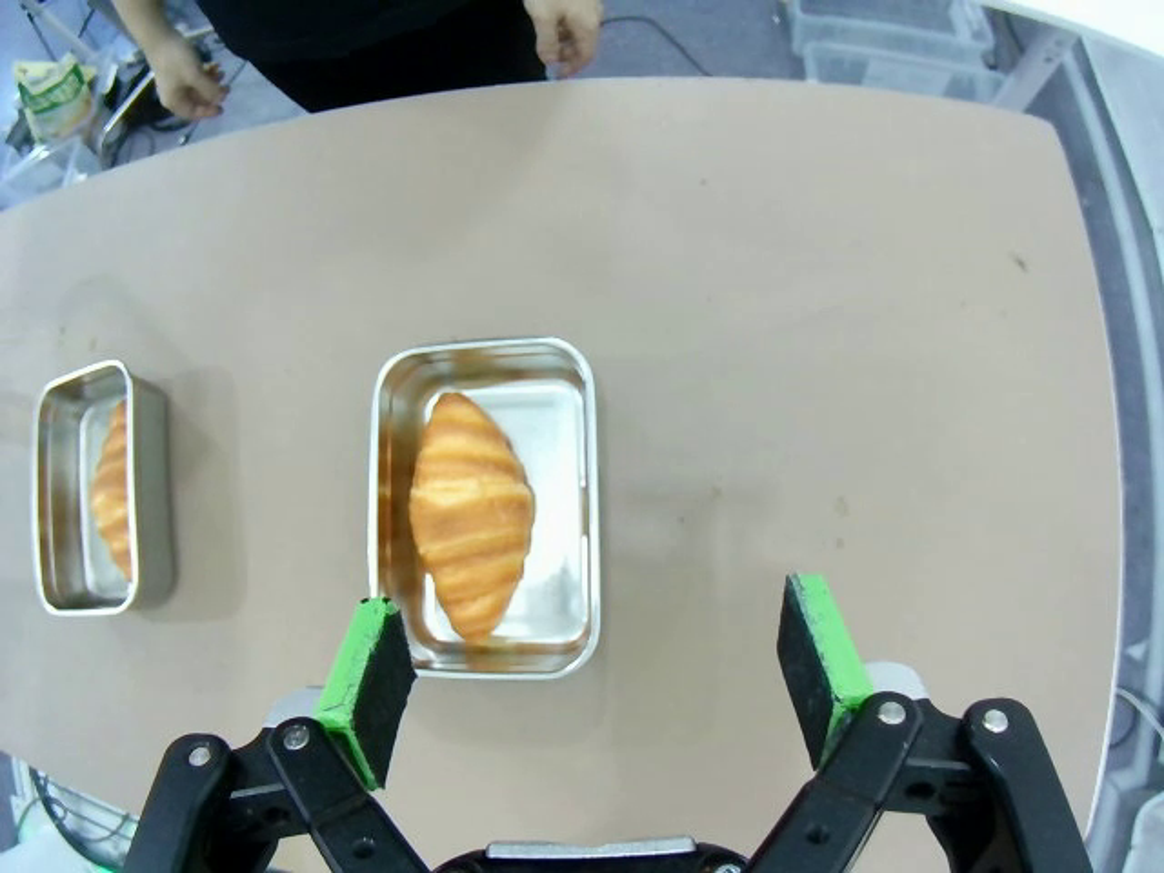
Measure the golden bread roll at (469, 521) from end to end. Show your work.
Physical span: about 12.8 cm
Edges: (458, 631), (481, 410)
Span in pixels = sqrt((481 - 458)^2 + (631 - 410)^2) = 222 px
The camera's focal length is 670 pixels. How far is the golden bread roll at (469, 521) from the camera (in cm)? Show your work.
Depth = focal length * physical span / span in pixels = 670 * 12.8 / 222 = 38.6 cm
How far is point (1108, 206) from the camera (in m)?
1.230
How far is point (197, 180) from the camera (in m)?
0.474
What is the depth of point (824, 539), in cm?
37.8
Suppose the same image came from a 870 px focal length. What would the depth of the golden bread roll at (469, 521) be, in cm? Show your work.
Depth = focal length * physical span / span in pixels = 870 * 12.8 / 222 = 50.2 cm
